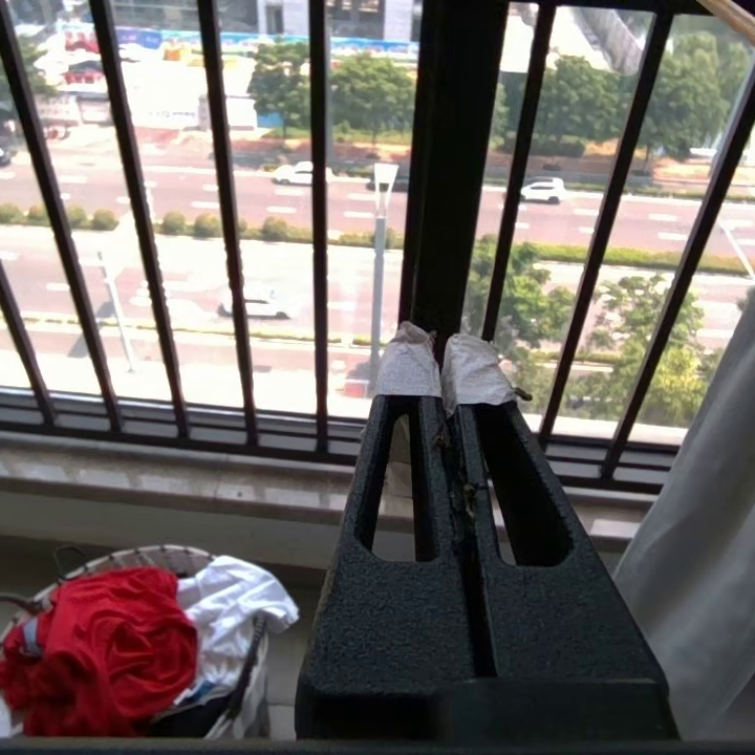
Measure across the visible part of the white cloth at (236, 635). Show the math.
Physical span ≈ 17.0 cm
Edge pixels: (235, 683), (238, 559)
Span in pixels = sqrt((238 - 235)^2 + (683 - 559)^2) = 124 px
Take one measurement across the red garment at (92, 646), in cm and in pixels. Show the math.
Physical span ≈ 18.5 cm
Edge pixels: (53, 604), (154, 714)
Span in pixels = sqrt((154 - 53)^2 + (714 - 604)^2) = 149 px
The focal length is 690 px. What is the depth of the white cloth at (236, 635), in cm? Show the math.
Distance from the camera = focal length * physical span / span in pixels = 690 * 17.0 / 124 = 94.6 cm
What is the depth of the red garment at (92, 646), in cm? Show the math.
Distance from the camera = focal length * physical span / span in pixels = 690 * 18.5 / 149 = 85.7 cm
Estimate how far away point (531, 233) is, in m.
0.933
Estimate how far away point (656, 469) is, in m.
1.173
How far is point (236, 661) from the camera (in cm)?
90.0
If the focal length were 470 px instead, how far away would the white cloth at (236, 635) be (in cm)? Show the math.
Distance from the camera = focal length * physical span / span in pixels = 470 * 17.0 / 124 = 64.4 cm
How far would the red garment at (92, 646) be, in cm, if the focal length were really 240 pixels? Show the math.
Distance from the camera = focal length * physical span / span in pixels = 240 * 18.5 / 149 = 29.8 cm
